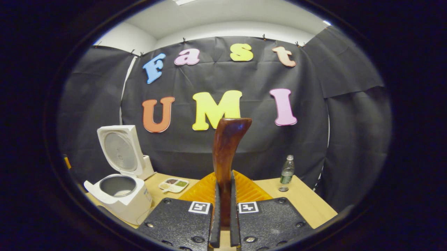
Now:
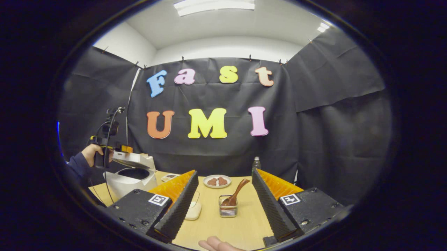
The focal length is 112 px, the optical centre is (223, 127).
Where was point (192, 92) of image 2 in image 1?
[197, 73]
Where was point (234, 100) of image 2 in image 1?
[250, 81]
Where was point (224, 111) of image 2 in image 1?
[239, 93]
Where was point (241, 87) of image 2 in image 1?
[258, 66]
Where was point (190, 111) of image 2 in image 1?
[194, 96]
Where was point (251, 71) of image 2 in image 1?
[267, 50]
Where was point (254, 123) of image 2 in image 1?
[279, 109]
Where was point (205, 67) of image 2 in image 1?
[212, 46]
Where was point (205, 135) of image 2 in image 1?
[215, 125]
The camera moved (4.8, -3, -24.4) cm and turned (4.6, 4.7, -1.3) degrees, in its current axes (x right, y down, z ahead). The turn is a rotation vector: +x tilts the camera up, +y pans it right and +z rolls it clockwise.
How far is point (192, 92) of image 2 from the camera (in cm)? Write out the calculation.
Same point in image 1: (197, 73)
Lens distortion: too large to triangulate
Depth ≈ 100.8 cm
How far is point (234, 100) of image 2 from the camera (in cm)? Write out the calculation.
Same point in image 1: (250, 81)
Lens distortion: too large to triangulate
Depth ≈ 102.2 cm
